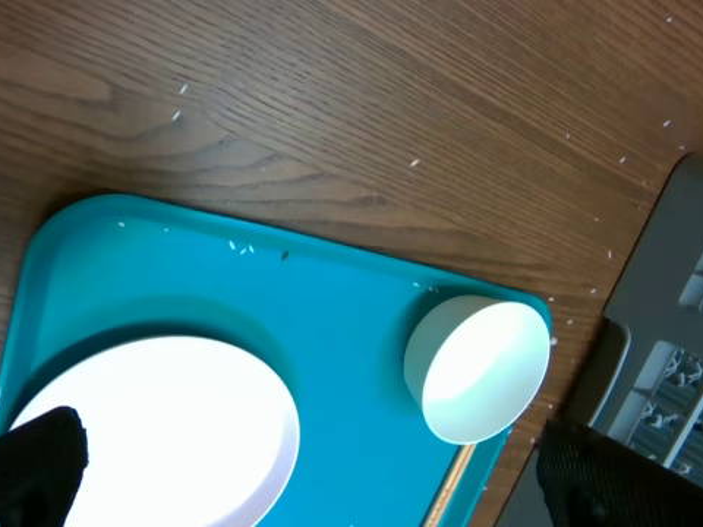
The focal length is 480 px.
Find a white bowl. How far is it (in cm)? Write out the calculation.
Position in the image: (476, 360)
Edges: (463, 444), (486, 297)
Apparent size = sqrt((486 - 463)^2 + (444 - 297)^2) = 149 px
True size ≈ 11.5 cm
Distance = focal length * true size / apparent size = 480 * 11.5 / 149 = 37.0 cm
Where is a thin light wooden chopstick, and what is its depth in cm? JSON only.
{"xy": [463, 456], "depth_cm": 44.2}
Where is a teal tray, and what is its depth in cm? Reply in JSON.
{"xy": [138, 273], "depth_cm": 27.8}
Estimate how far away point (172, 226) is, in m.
0.277
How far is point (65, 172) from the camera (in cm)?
25.0
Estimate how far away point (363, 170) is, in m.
0.317
